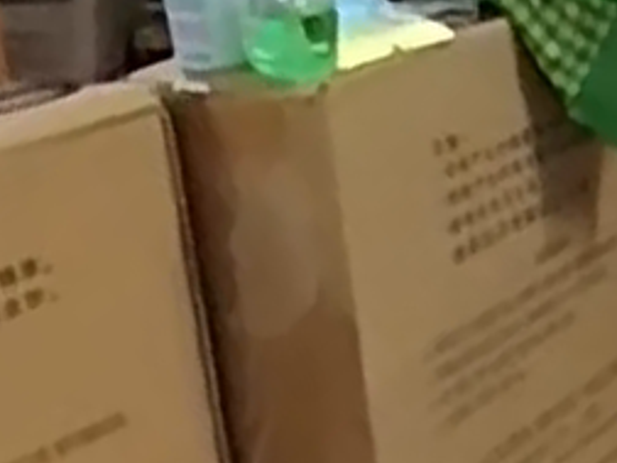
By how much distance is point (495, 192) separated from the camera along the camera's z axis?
734mm

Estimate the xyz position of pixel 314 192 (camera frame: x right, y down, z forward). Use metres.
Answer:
(0.002, -0.015, 0.648)

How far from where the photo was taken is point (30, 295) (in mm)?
631

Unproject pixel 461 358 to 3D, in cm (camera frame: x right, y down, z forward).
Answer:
(6.4, 5.4, 72.5)

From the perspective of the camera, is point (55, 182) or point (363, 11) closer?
point (55, 182)

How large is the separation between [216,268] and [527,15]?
0.174m

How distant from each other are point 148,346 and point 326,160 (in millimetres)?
102

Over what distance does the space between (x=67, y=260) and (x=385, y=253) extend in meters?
0.122

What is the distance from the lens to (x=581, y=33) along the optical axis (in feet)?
2.395

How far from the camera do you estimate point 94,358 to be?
654mm

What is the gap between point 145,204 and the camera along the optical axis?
0.662 m

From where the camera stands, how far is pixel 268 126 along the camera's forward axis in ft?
2.134

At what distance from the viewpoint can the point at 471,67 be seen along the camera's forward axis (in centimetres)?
71.4

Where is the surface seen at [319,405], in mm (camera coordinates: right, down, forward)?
(5, 70, 698)

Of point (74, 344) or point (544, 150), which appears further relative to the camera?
point (544, 150)

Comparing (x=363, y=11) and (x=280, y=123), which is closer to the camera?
(x=280, y=123)

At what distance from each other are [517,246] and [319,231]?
13.0 cm

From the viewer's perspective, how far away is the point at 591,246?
2.651ft

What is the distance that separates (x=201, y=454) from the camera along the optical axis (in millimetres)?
695

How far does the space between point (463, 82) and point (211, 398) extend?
0.541ft

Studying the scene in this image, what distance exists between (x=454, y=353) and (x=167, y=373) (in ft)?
0.402
